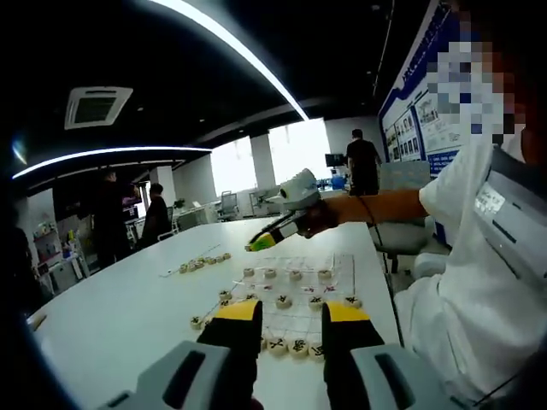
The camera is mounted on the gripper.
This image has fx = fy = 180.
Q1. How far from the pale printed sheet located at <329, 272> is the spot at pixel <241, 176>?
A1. 5516 mm

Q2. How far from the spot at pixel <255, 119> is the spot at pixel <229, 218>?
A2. 2593 mm

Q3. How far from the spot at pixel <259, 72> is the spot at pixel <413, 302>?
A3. 2789 mm

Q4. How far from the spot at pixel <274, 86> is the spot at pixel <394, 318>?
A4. 3142 mm

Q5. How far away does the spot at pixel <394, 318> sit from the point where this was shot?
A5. 198 mm

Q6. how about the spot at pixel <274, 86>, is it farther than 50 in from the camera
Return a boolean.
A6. true

